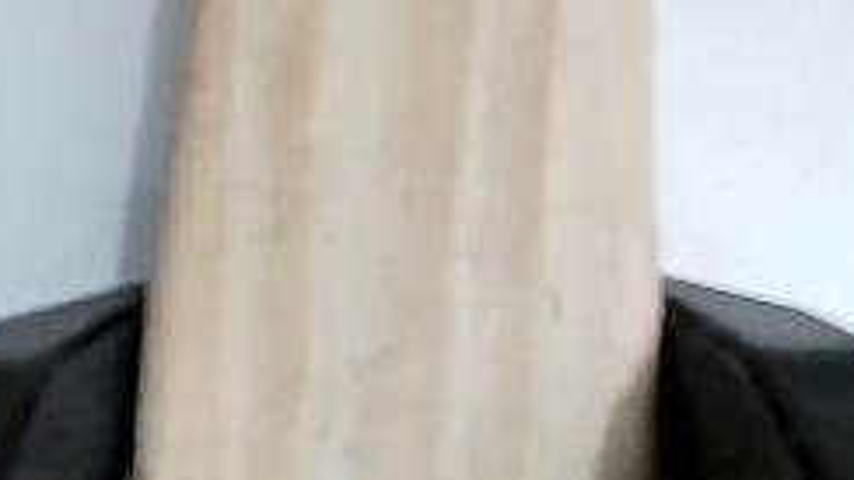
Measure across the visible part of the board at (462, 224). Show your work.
True size ~ 3.8 cm
Endpoints: (169, 224), (649, 224)
Size in pixels = 649 - 169 = 480 px
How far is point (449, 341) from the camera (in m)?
0.081
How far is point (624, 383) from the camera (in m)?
0.081
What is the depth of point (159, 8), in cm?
11.1
